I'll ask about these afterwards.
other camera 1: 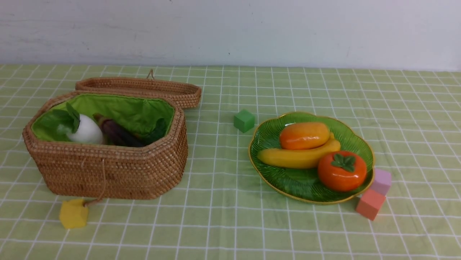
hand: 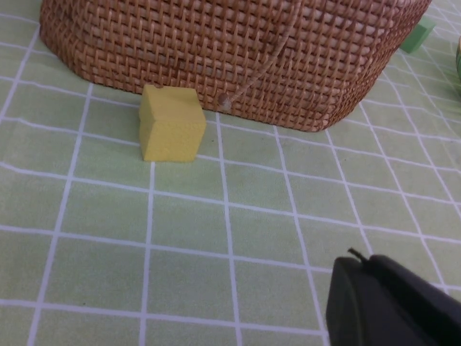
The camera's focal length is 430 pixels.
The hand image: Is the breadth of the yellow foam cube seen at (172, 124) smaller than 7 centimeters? yep
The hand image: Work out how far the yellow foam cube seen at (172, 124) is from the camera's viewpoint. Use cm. 25.6
